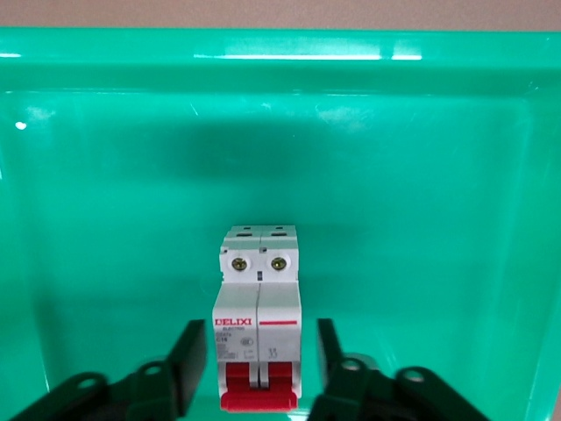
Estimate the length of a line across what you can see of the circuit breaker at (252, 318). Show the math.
Actual size ~ 3.5 cm
Endpoints: (213, 318), (301, 318)
Apparent size = 301 - 213 = 88 px
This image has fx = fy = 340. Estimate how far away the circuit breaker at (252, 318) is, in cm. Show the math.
Distance = focal length * actual size / apparent size = 340 * 3.5 / 88 = 13.5 cm
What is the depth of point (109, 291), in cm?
20.4
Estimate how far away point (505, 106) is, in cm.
17.4
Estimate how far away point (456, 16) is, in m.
0.165
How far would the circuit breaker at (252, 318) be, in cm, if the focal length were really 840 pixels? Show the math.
Distance = focal length * actual size / apparent size = 840 * 3.5 / 88 = 33.4 cm
